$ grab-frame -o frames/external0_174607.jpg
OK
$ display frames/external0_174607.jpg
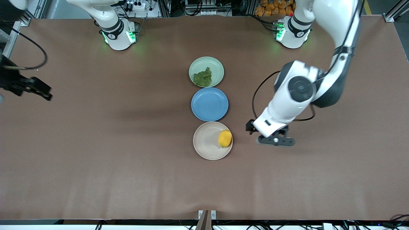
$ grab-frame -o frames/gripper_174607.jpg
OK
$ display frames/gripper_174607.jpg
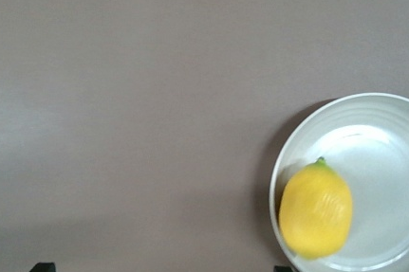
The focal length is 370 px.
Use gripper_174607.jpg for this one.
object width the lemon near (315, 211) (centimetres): 7
